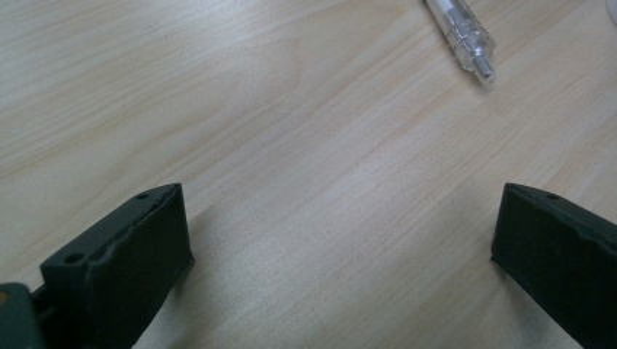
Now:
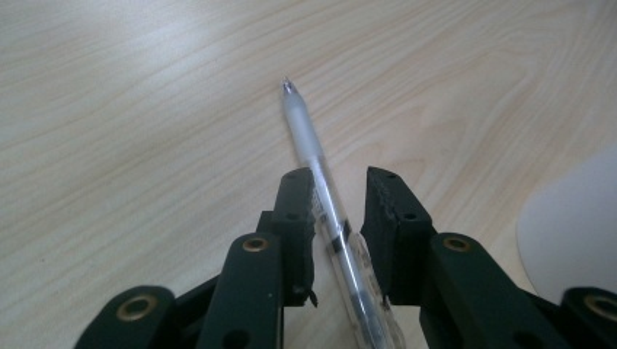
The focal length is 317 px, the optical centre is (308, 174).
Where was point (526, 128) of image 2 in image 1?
out of view
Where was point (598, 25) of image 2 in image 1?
out of view
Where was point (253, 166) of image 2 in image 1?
out of view
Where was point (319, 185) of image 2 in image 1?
out of view
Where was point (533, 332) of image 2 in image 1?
on the gripper
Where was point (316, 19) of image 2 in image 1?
out of view
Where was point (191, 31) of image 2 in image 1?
out of view
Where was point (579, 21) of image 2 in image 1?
out of view
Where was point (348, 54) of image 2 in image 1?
out of view
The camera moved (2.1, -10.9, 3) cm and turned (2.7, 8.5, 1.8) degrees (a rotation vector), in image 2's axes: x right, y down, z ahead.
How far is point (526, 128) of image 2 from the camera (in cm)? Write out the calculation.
Same point in image 1: out of view, so can't triangulate
Estimated depth ≈ 18.2 cm
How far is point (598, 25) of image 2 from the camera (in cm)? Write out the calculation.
Same point in image 1: out of view, so can't triangulate
Estimated depth ≈ 24.7 cm
